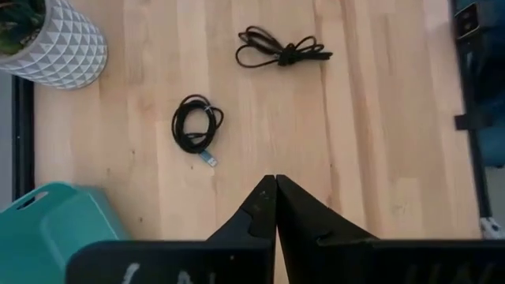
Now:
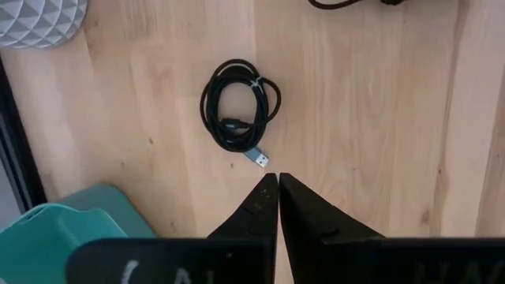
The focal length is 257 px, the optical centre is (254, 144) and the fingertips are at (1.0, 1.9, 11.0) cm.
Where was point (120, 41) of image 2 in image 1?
[122, 86]
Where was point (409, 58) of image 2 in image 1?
[299, 96]
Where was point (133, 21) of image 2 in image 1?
[133, 75]
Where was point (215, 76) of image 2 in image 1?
[182, 104]
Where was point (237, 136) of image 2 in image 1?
[195, 144]
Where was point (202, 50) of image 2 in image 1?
[175, 90]
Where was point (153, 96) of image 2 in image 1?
[139, 121]
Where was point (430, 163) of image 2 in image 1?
[324, 160]
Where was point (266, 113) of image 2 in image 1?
[214, 124]
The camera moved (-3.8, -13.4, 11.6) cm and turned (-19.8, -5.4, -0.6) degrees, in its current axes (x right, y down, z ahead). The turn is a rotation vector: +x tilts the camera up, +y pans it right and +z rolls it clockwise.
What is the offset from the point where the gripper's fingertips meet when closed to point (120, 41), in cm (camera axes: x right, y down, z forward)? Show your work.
In image 1: (122, 86)
Lens distortion: small
Without the rotation = (122, 86) rotated by (19.8, 5.4, 0.6) degrees = (135, -16)
Shift in y = -16 - 41 = -57 px
Pixels from centre = -16 - 144 = -160 px
Depth = (focal length * move down - pixels from centre * move ahead) / shift = (257 * (-13.4) - (-160) * 11.6) / (-57) = (-3443.8 - (-1856)) / (-57) = -1587.8 / (-57) = 27.9 cm
Right of the camera ≈ -14.8 cm
Down from the camera ≈ -11.4 cm
From the fingertips = (right, down, depth) - fingertips = (-14.8, -11.4, 27.9) - (1.0, 1.9, 11.0) = (-15.8, -13.3, 16.9) cm
Between the fingers? no
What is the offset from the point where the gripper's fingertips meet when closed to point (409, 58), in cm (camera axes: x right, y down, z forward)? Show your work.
In image 1: (299, 96)
Lens distortion: small
Without the rotation = (299, 96) rotated by (19.8, 5.4, 0.6) degrees = (334, -9)
Shift in x = 334 - 409 = -75 px
Pixels from centre = 334 - 254 = 80 px
Depth = (focal length * move right - pixels from centre * move ahead) / shift = (257 * (-3.8) - 80 * 11.6) / (-75) = (-976.6 - 928) / (-75) = -1904.6 / (-75) = 25.4 cm
Right of the camera ≈ 15.6 cm
Down from the camera ≈ -8.6 cm
From the fingertips = (right, down, depth) - fingertips = (15.6, -8.6, 25.4) - (1.0, 1.9, 11.0) = (14.6, -10.5, 14.4) cm
Between the fingers? no
